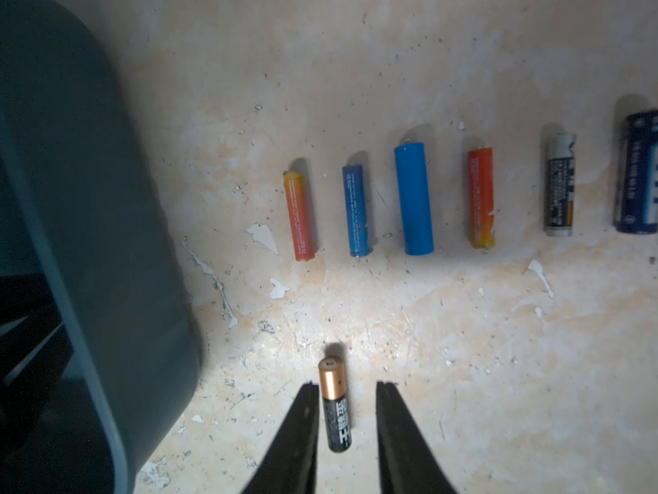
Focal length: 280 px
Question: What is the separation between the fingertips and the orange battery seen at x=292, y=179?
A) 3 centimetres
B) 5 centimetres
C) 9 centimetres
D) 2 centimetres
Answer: C)

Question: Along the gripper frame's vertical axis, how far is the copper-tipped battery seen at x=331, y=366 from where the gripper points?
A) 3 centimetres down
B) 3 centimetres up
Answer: A)

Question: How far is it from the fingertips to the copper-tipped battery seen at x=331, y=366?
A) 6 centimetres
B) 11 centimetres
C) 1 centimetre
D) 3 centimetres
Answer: A)

